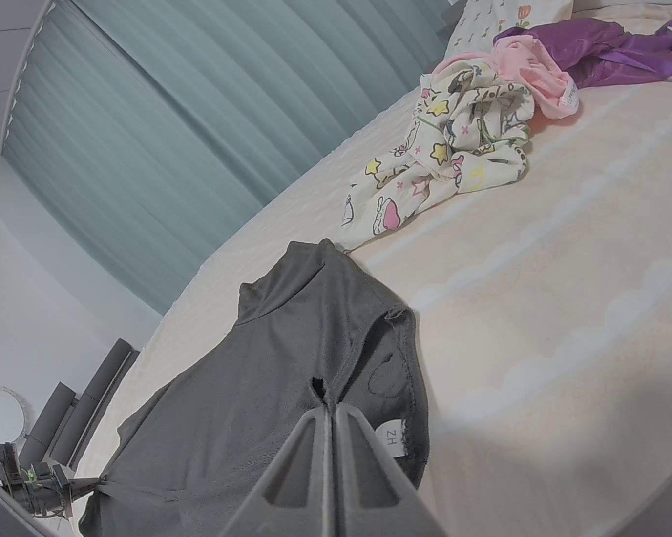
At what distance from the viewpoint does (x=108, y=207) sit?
4.998 feet

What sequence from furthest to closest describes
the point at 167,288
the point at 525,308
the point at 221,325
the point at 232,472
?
the point at 167,288, the point at 221,325, the point at 232,472, the point at 525,308

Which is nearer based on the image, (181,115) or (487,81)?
(487,81)

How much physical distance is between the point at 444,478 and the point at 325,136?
1.558 m

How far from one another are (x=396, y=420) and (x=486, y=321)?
0.236ft

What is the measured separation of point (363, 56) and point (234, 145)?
902mm

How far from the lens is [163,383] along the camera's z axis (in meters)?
0.417

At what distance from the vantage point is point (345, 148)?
0.890 metres

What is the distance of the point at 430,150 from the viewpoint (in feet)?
0.760

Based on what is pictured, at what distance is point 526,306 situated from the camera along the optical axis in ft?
0.379

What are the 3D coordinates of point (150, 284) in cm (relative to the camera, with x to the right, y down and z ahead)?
(-171.8, 13.7, 199.8)

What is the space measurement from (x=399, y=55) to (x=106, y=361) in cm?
306.5

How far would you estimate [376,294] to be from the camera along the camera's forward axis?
18.2 cm

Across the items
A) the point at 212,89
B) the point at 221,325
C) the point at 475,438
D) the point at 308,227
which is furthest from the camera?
the point at 212,89

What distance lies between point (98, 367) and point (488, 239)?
2720 mm

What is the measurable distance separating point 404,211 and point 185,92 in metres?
1.665

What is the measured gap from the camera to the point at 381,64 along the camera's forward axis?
117.2 centimetres

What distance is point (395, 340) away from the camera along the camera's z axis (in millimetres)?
153

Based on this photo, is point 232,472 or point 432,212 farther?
point 432,212

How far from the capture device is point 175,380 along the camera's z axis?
0.363m

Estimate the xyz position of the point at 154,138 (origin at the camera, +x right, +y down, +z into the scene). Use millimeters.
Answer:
(-1171, -865, 1315)

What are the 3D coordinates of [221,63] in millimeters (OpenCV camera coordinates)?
(-627, -1162, 1107)
